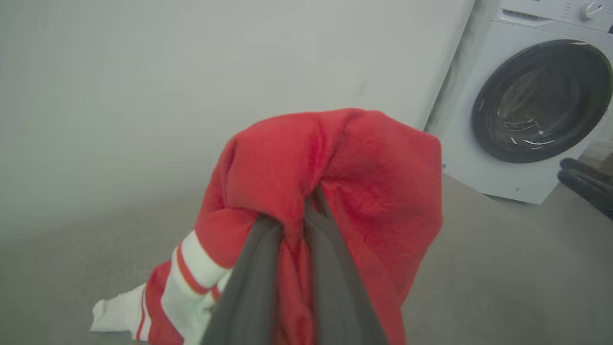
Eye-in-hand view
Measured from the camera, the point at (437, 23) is 0.683 m away.
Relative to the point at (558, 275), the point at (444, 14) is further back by 0.332 m.
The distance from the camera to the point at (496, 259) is 0.351 m.
